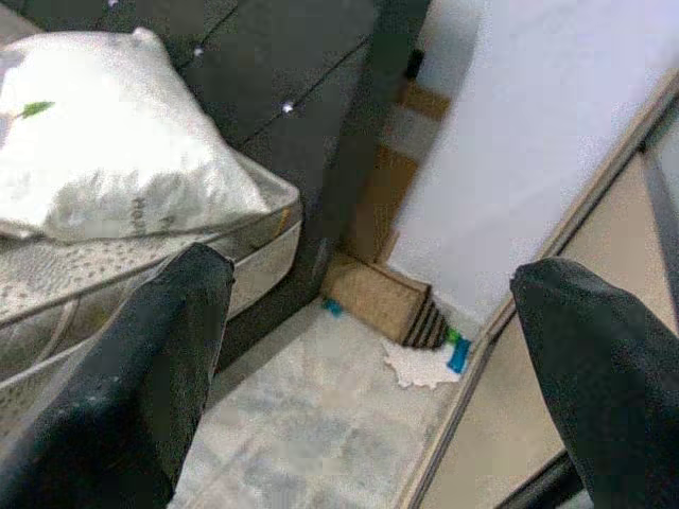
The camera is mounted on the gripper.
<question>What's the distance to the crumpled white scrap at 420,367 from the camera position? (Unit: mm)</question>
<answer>~1163 mm</answer>
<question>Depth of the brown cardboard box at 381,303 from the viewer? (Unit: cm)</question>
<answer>~123.8 cm</answer>
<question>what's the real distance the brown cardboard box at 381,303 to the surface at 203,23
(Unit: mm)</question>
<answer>~816 mm</answer>
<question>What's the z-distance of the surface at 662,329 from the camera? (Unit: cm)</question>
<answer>~6.8 cm</answer>
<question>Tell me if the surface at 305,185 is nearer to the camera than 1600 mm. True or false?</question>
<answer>True</answer>
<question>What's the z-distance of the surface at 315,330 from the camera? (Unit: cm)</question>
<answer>~111.7 cm</answer>
